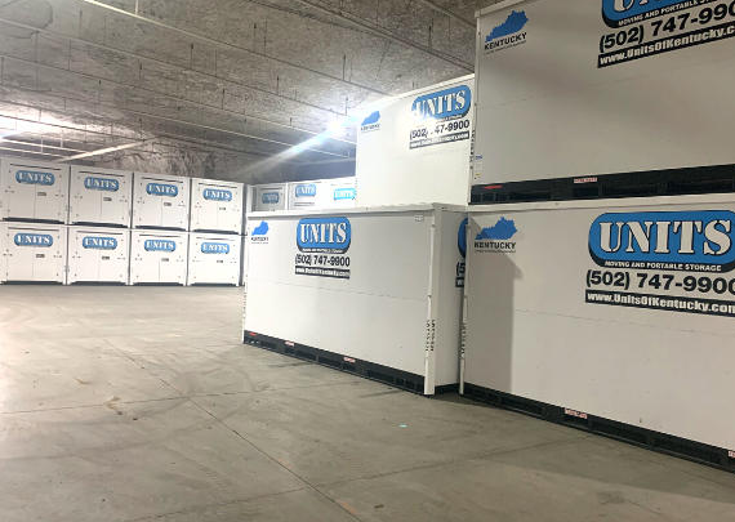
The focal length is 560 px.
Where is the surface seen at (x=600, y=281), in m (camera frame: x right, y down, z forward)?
(1.74, 0.15, 4.17)

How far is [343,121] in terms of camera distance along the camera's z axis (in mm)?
15271

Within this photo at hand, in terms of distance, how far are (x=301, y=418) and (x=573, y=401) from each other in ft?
6.88

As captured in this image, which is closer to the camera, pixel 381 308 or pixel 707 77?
pixel 707 77

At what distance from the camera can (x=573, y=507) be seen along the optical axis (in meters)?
2.91

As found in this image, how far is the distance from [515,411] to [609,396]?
87cm

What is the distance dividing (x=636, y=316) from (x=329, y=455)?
235 centimetres

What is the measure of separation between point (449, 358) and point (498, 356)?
0.49 metres

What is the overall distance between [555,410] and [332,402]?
181cm

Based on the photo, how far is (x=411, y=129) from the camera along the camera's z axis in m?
6.43

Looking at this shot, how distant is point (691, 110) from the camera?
377 centimetres

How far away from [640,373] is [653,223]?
1.05 meters

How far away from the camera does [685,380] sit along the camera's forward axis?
3714 mm

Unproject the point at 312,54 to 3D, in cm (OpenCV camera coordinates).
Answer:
(-104, -391, 1054)

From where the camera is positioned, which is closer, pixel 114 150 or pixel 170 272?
pixel 170 272

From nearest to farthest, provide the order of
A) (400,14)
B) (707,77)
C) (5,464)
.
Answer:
(5,464) → (707,77) → (400,14)

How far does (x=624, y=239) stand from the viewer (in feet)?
13.2

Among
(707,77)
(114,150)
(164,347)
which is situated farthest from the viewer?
(114,150)

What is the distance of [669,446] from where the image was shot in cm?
383

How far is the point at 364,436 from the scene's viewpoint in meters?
3.90

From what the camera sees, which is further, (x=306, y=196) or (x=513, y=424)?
(x=306, y=196)

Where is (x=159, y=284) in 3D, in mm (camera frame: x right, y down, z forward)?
(-6040, 672, 16200)

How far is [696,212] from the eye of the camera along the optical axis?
12.1 ft
